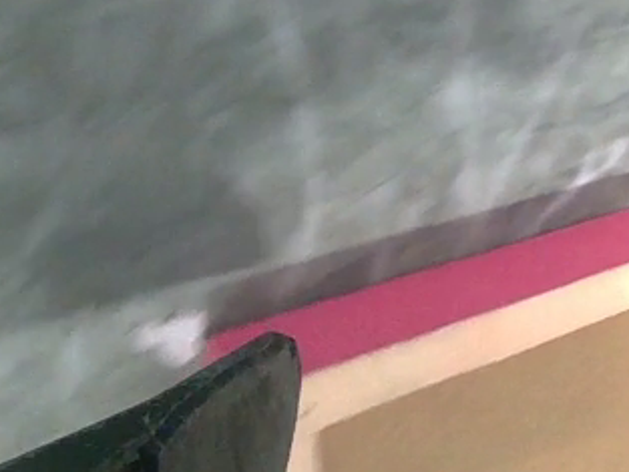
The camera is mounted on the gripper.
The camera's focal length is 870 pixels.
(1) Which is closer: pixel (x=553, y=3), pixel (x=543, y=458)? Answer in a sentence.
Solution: In the depth comparison of pixel (x=553, y=3) and pixel (x=543, y=458), the closer one is pixel (x=553, y=3).
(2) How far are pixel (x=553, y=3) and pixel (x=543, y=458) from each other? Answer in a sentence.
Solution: In the real scene, pixel (x=553, y=3) and pixel (x=543, y=458) are separated by 0.120m, point to point.
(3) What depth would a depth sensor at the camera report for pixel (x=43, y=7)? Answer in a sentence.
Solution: Pixel (x=43, y=7) lies at roughly 0.133m from the camera.
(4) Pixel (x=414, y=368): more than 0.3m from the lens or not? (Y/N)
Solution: N
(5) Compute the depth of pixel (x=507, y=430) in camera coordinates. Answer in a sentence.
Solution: The distance from the camera to pixel (x=507, y=430) comes out to 0.210m.
